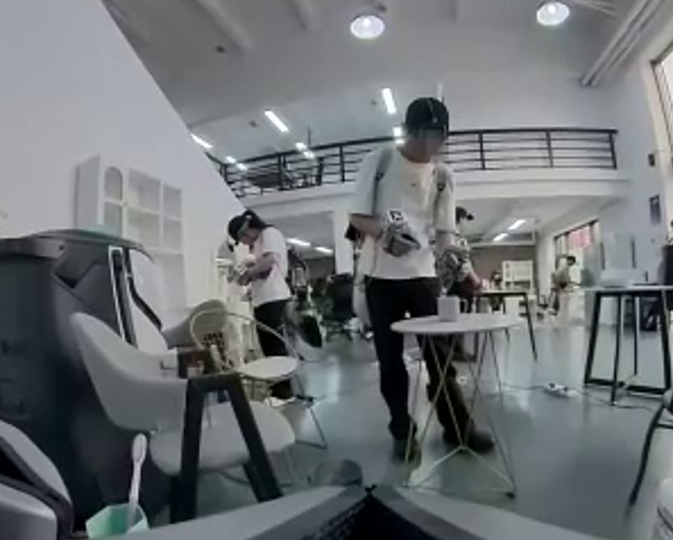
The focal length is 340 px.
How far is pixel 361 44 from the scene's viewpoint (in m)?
5.806

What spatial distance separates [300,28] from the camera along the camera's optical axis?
5807 millimetres

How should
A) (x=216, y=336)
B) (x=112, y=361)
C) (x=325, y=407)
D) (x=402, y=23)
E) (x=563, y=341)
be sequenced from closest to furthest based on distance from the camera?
(x=112, y=361) → (x=216, y=336) → (x=325, y=407) → (x=563, y=341) → (x=402, y=23)

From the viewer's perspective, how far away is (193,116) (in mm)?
6896

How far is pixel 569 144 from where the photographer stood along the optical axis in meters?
5.190

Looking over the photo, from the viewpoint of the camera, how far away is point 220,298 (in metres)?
3.977

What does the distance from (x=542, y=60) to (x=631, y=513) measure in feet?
22.617

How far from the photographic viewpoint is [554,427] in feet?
4.755

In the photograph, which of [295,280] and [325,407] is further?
[295,280]

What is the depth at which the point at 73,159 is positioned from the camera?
2.268 meters

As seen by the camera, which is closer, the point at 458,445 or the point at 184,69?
the point at 458,445

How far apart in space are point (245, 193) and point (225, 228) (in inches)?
119.72

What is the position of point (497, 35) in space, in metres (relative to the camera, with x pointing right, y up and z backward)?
(2.688, 4.248, -5.208)

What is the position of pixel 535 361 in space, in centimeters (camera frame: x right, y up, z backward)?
(187.4, -82.7, -281.3)

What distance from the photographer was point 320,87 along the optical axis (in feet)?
20.487

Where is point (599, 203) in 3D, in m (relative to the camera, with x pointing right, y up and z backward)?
(4.779, 1.399, -5.315)

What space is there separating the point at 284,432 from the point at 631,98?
6.836 m

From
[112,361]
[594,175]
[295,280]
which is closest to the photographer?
[112,361]

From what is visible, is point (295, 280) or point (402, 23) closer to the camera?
point (295, 280)

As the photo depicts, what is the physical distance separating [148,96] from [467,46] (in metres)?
5.236

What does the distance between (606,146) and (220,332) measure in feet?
22.071

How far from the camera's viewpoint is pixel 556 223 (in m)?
6.159

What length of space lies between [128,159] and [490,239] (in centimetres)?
637.6
